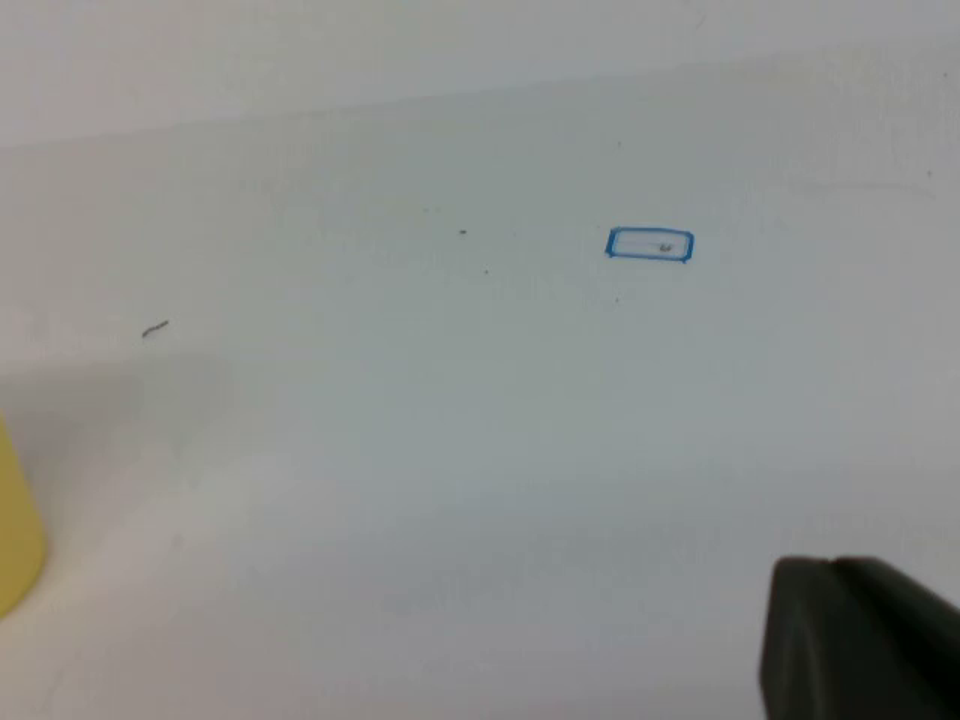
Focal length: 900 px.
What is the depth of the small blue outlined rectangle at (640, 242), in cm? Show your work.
Actual size ≈ 3.9 cm
Endpoints: (607, 240), (694, 247)
Apparent size = √((694 - 607)² + (247 - 240)²) = 87 px
Depth = focal length × actual size / apparent size = 900 × 3.9 / 87 = 40.3 cm
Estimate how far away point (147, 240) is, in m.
0.446
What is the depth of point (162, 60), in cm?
51.5
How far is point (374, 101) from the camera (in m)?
0.535
